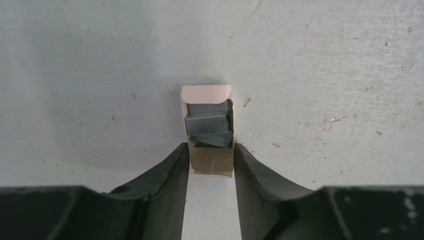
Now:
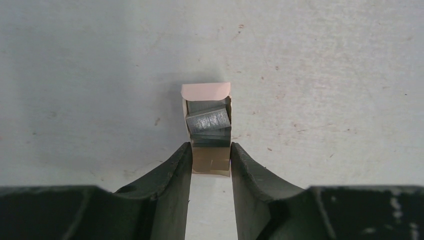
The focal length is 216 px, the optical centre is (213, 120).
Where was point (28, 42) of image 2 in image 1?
[113, 18]
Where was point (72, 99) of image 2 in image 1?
[154, 80]
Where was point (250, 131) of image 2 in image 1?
[357, 112]
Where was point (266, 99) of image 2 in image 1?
[386, 71]
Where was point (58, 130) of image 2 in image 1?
[137, 114]
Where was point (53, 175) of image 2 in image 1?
[129, 161]
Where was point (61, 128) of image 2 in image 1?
[140, 111]
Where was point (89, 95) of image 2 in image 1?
[173, 75]
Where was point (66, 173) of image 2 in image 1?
[142, 159]
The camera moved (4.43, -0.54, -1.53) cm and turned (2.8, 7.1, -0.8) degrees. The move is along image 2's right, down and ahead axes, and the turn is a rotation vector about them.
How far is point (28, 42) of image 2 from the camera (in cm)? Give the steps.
In image 1: (113, 18)
Lens distortion: small
Without the rotation = (113, 18) rotated by (-2.8, -7.1, 0.8) degrees = (83, 23)
Parallax in x = 83 - 28 = 55 px
Pixels from centre = 83 - 213 = -130 px
Depth = (focal length * move right - pixels from centre * move ahead) / parallax = (216 * 4.43 - (-130) * (-1.53)) / 55 = (956.88 - 198.9) / 55 = 757.98 / 55 = 13.8 cm
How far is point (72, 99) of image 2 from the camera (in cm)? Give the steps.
In image 1: (154, 80)
Lens distortion: small
Without the rotation = (154, 80) rotated by (-2.8, -7.1, 0.8) degrees = (125, 88)
Parallax in x = 125 - 72 = 53 px
Pixels from centre = 125 - 213 = -88 px
Depth = (focal length * move right - pixels from centre * move ahead) / parallax = (216 * 4.43 - (-88) * (-1.53)) / 53 = (956.88 - 134.64) / 53 = 822.24 / 53 = 15.5 cm
